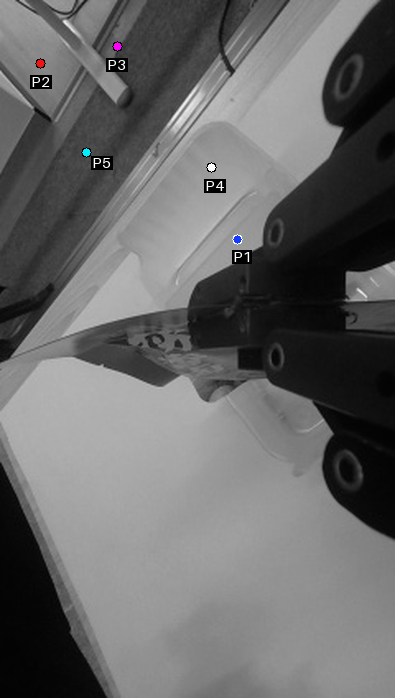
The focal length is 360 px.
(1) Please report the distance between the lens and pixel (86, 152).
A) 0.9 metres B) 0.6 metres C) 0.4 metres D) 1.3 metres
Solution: D)
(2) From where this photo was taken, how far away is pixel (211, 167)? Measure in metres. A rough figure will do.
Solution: 0.3 metres
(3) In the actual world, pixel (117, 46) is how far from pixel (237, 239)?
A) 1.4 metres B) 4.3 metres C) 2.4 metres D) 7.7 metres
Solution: A)
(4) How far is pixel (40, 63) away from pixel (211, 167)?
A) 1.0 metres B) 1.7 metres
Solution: B)
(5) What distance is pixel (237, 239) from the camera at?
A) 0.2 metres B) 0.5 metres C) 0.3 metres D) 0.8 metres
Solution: C)
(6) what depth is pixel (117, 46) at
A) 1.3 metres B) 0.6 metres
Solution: A)
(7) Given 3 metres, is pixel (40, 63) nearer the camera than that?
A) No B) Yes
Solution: B)
